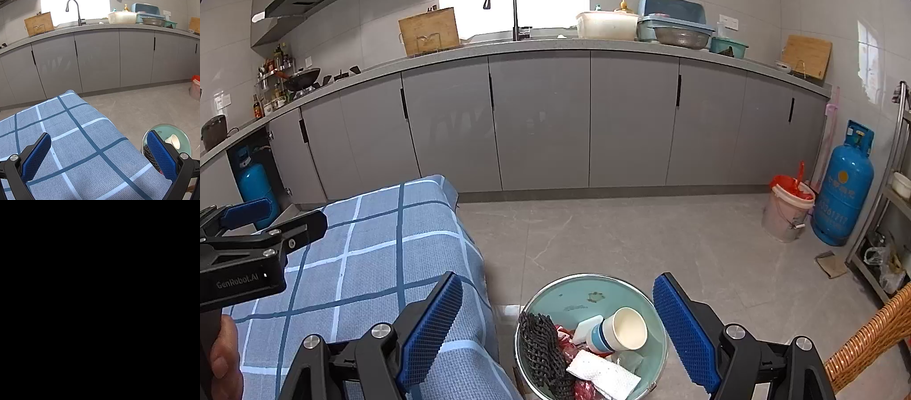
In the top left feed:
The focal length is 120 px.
What distance separates the blue checked tablecloth @ [70, 136] from the camera?
Answer:
About 32.8cm.
Which is further off, the bowl @ [185, 142] or the spot at [28, 185]?
Answer:
The bowl @ [185, 142].
Find the depth of the spot at [130, 181].
Answer:
About 20.3cm.
Find the depth of the spot at [106, 180].
Answer:
About 21.5cm.
Guess how far the spot at [143, 32] is from the lens.
Answer:
About 102.4cm.
How far are the spot at [197, 120] and the bowl @ [185, 142] from each other?
Answer:
About 85.5cm.
For this image, determine the depth of the spot at [132, 94].
Answer:
About 137.1cm.
Please estimate how far the spot at [132, 94] lies from the blue checked tablecloth @ [70, 136].
Answer:
About 116.0cm.
